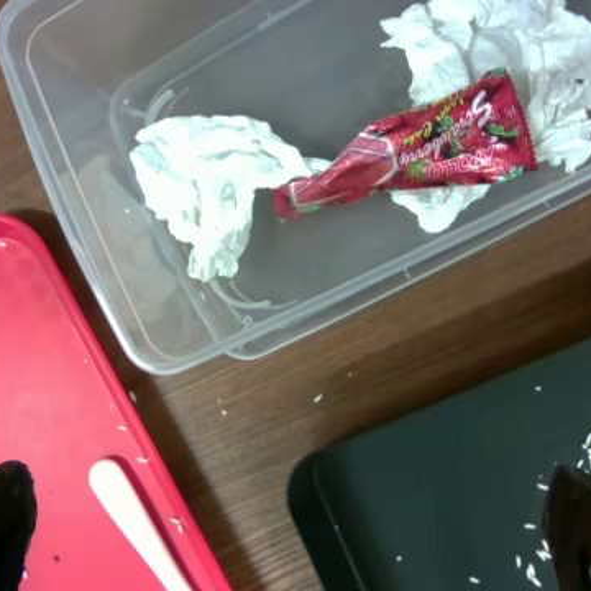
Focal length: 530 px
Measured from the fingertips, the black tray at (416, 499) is 23.1 centimetres away.
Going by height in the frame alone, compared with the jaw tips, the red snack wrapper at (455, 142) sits higher.
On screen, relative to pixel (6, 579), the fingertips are higher.
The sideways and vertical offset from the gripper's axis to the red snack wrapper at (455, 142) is 8.3 centimetres to the right and 2.9 centimetres up.
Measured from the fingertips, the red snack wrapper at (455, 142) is 22.5 centimetres away.
